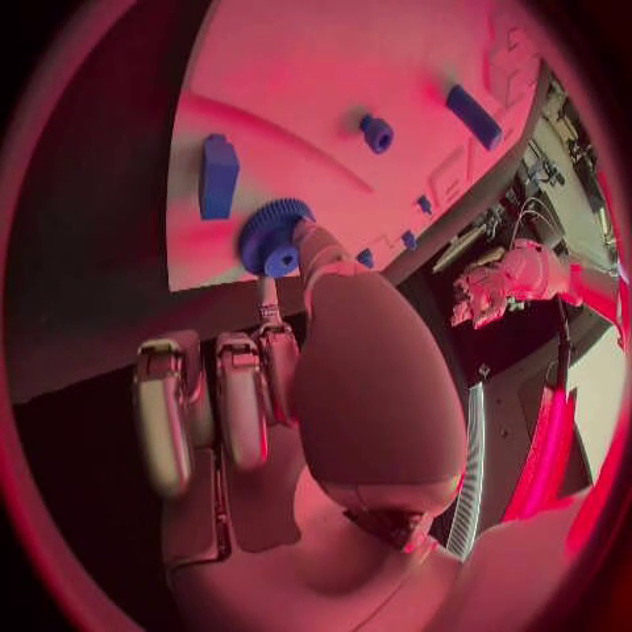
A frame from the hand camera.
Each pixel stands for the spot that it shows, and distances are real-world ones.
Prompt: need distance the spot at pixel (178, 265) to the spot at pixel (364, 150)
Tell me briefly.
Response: Best guess: 0.132 metres.

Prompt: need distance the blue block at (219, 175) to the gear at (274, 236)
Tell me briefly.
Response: Best guess: 0.062 metres.

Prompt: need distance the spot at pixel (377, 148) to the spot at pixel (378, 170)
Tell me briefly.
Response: Best guess: 0.049 metres.

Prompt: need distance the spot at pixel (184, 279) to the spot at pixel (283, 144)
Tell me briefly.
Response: Best guess: 0.103 metres.

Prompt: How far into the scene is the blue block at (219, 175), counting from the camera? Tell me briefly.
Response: Approximately 0.049 metres.

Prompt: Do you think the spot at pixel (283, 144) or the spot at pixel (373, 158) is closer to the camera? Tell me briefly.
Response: The closer one is the spot at pixel (283, 144).

